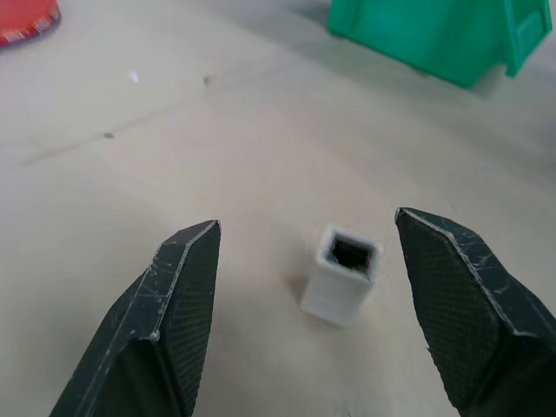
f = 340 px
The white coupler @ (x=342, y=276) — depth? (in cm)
10.7 centimetres.
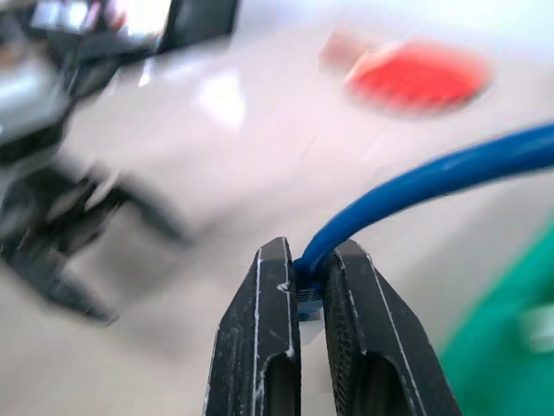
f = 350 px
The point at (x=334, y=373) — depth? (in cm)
7.2 centimetres.
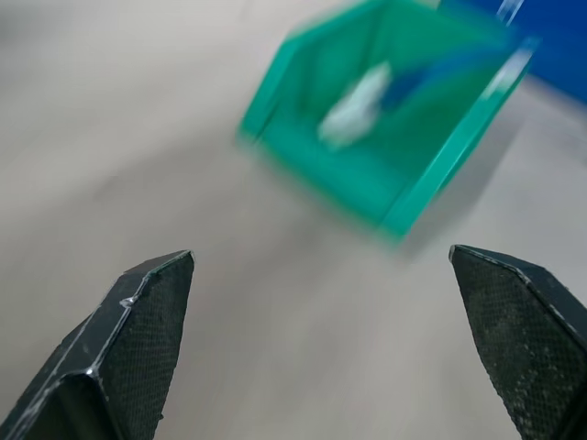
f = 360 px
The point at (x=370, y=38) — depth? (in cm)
26.6 centimetres.
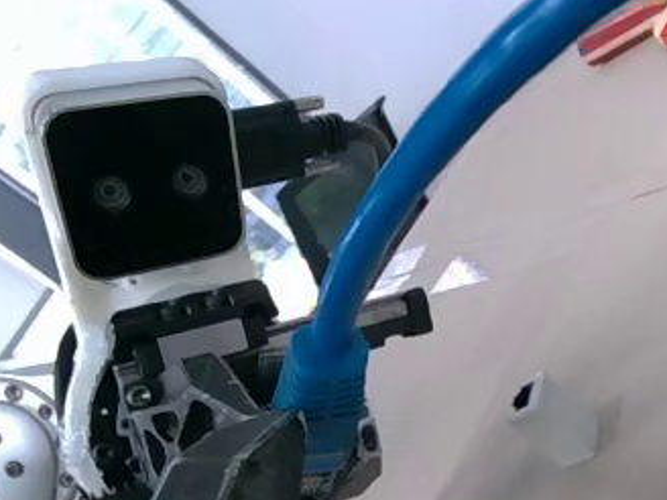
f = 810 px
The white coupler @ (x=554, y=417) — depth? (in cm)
28.2 centimetres.
